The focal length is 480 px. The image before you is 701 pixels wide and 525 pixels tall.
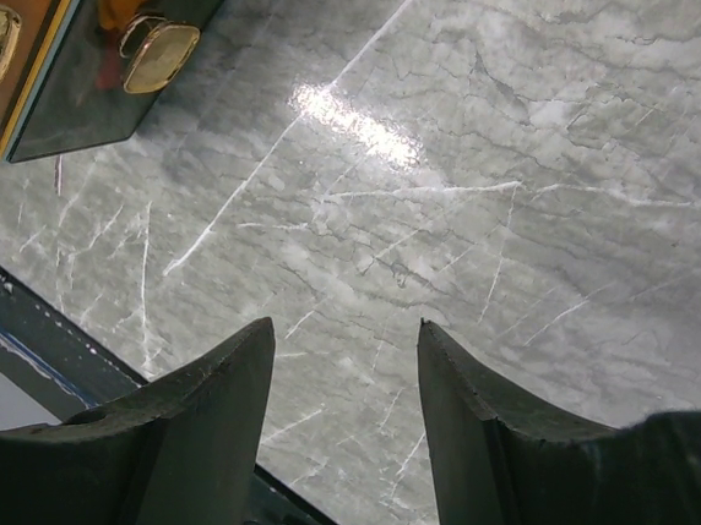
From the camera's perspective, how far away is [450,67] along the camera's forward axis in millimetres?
191

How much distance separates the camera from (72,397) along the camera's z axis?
42.0cm

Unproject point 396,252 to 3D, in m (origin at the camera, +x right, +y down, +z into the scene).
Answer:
(0.022, -0.005, 0.232)

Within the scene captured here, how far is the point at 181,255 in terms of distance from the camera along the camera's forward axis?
298 millimetres

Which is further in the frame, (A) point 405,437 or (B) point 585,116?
(A) point 405,437

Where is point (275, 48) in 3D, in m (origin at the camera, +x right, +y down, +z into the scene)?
(-0.034, -0.098, 0.221)

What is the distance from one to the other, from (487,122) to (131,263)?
0.806 ft

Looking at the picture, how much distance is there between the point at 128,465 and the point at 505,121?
17.7 cm

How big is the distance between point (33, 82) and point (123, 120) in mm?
66

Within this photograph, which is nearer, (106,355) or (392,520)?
(392,520)

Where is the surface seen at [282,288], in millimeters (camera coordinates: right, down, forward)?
(-38, 15, 272)

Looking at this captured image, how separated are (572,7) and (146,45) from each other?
0.514ft

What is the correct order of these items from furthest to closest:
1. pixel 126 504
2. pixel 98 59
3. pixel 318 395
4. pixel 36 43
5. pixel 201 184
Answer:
pixel 318 395, pixel 201 184, pixel 98 59, pixel 36 43, pixel 126 504

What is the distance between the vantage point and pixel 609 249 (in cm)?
18.9

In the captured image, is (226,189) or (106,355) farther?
(106,355)

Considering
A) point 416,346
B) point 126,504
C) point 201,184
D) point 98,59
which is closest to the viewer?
point 126,504

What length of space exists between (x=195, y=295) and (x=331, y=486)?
0.509ft

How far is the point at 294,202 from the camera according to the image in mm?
247

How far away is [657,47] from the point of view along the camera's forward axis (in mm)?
160

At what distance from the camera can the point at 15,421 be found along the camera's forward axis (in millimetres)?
493

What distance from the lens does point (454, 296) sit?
0.746ft

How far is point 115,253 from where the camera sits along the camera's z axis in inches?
12.83
